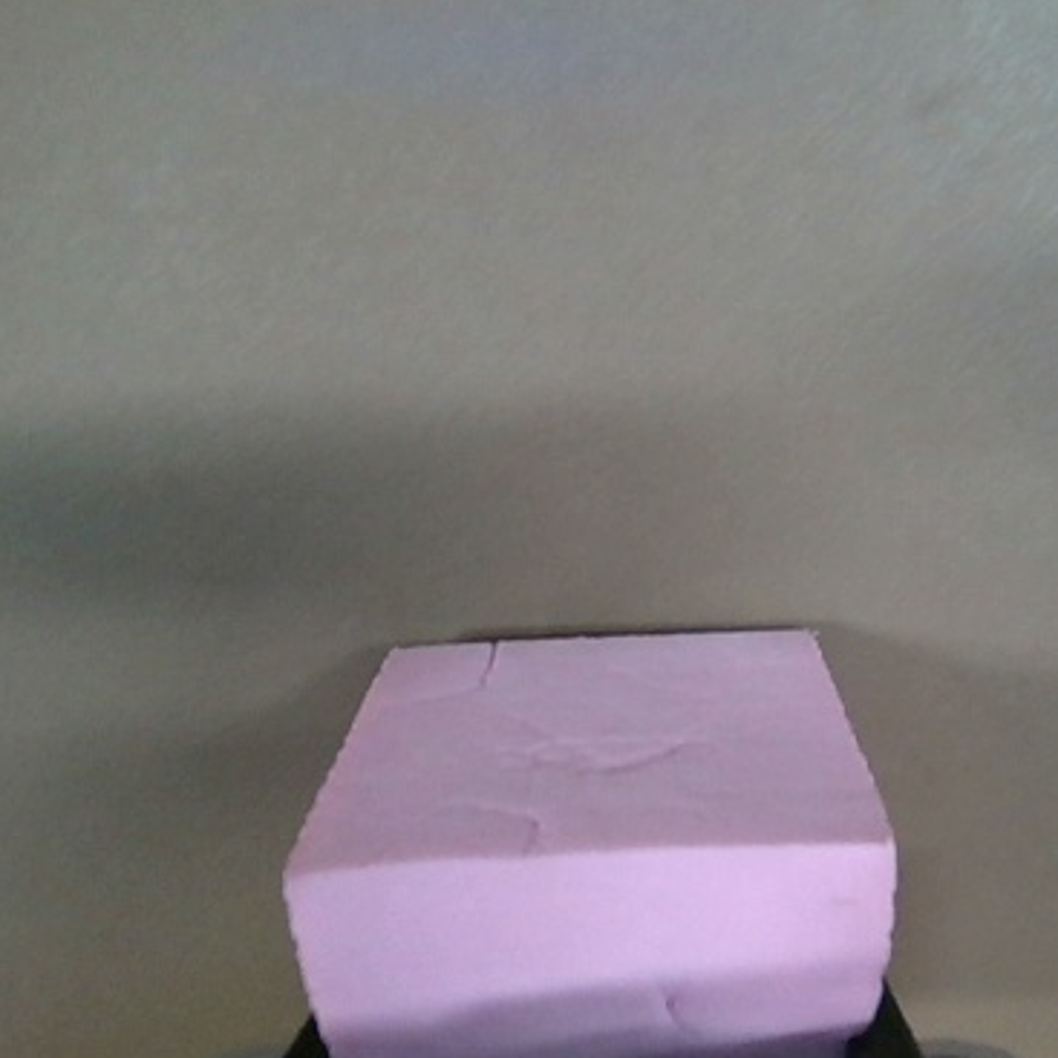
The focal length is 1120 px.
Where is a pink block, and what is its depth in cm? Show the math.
Location: (589, 874)
Edge pixels: (298, 953), (888, 925)
Size in the image = sqrt((888 - 298)^2 + (953 - 925)^2) = 591 px
Physical size ≈ 6.1 cm
Distance = focal length * physical size / size in the image = 1120 * 6.1 / 591 = 11.6 cm
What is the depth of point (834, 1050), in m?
0.12
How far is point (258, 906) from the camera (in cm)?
19.4
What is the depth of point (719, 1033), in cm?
11.9
